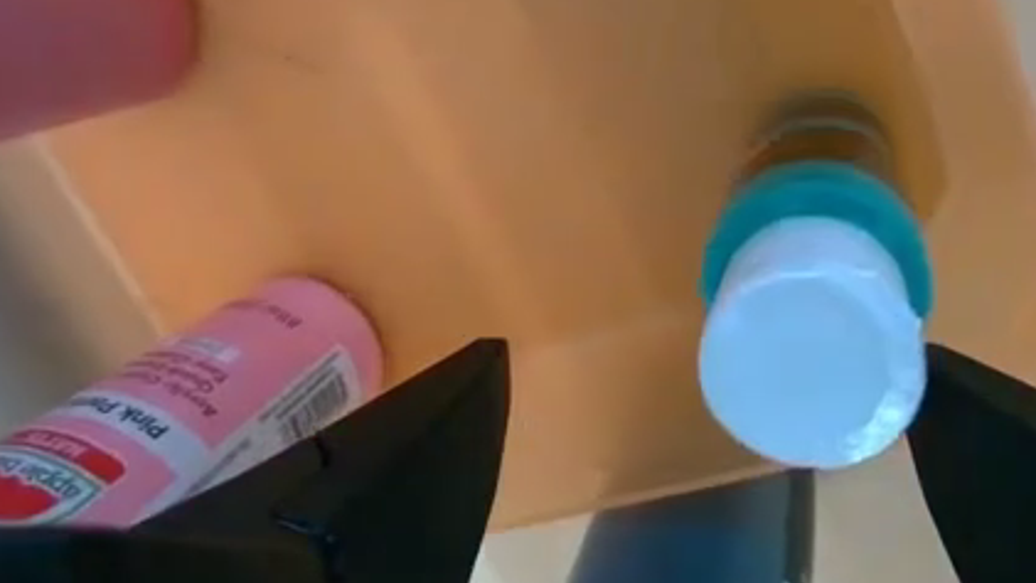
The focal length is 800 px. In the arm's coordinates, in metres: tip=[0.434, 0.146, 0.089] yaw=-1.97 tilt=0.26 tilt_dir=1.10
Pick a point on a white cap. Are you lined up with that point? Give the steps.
White cap: at (810, 343)
Going straight down, the gripper lands at: (703, 375)
Error right in the image ≈ 0.014 m
Error up in the image ≈ 0.013 m
Image right, in the arm's axes = (cos(yaw), sin(yaw)) = (cos(-1.97), sin(-1.97)) = (-0.389, -0.921)
Image up, in the arm's axes = (-sin(yaw), cos(yaw)) = (0.921, -0.389)
Move = error right × image right + error up × image up = 0.014 × (-0.389, -0.921) + 0.013 × (0.921, -0.389) = (0.007, -0.018) m
Target = tip + move = (0.434, 0.146) + (0.007, -0.018) = (0.441, 0.128) m
Length of the move = √(0.007² + (-0.018)²) = 0.019 m
Lined up (within 0.02 m)? 0.019 < 0.02, so yes
